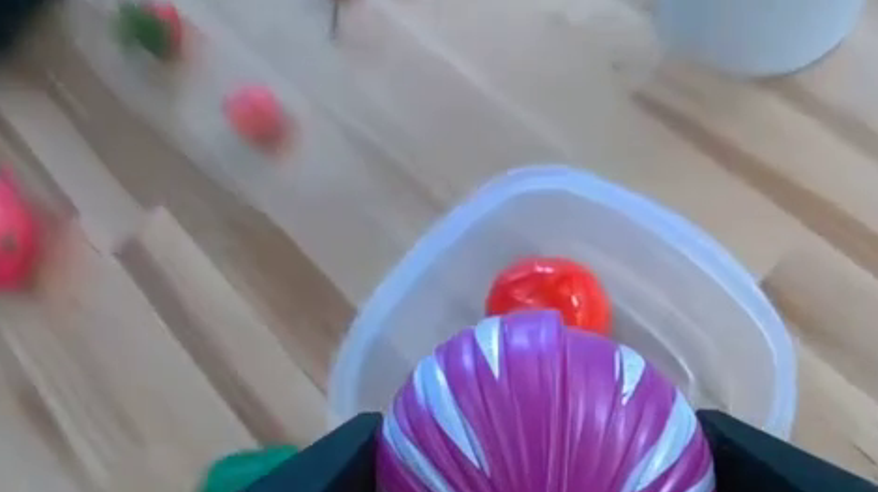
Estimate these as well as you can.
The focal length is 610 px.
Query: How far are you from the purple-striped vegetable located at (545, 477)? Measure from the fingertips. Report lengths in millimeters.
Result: 28 millimeters
